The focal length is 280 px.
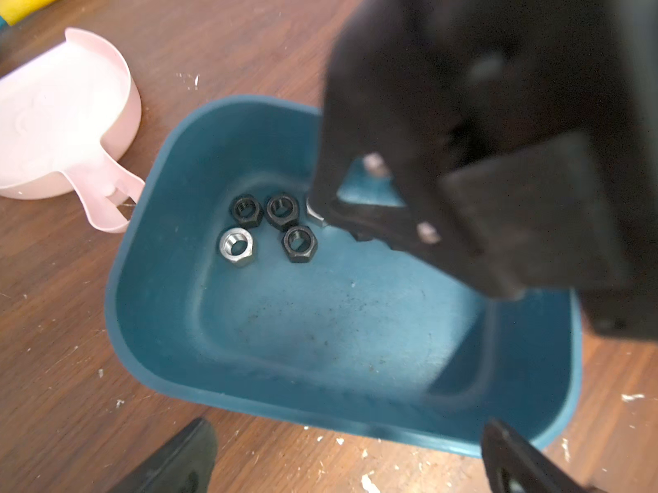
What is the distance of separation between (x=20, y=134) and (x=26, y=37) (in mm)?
104

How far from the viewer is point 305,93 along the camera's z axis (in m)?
0.272

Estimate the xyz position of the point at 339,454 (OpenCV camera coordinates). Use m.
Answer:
(0.007, 0.129, 0.175)

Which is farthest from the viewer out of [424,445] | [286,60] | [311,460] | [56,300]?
[286,60]

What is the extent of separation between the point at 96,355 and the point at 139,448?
0.066m

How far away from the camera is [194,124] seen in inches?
7.08

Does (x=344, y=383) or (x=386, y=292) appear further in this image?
(x=386, y=292)

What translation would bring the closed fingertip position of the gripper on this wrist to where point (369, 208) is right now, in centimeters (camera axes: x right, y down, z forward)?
(1.0, -7.0, 1.4)

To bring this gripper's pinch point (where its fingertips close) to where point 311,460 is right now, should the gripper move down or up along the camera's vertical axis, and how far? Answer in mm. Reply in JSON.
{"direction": "down", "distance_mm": 74}

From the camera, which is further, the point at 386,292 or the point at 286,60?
the point at 286,60

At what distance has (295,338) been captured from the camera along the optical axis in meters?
0.198

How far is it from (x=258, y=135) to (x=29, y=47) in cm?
24.5

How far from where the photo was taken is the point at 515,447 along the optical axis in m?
0.070

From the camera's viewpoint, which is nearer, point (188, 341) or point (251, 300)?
point (188, 341)

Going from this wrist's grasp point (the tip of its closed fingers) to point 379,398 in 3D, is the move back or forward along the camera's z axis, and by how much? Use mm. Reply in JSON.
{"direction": "forward", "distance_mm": 94}

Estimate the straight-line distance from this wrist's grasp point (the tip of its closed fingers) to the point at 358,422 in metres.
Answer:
0.041

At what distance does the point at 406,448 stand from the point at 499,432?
4.95 inches

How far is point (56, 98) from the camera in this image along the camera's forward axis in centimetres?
25.8

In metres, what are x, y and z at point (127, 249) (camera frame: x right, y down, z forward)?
(-0.107, 0.002, 0.155)

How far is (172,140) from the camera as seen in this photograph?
0.173 m

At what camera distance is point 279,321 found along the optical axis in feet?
0.660

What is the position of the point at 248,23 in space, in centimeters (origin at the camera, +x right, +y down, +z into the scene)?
(-7.9, -20.8, 29.9)

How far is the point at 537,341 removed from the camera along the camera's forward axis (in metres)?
0.155

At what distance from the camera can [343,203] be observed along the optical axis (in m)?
0.113

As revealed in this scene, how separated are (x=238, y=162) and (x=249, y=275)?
0.271 ft

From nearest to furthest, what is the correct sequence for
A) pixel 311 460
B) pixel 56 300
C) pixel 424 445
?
pixel 424 445 → pixel 311 460 → pixel 56 300

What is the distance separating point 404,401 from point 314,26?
33.9 centimetres
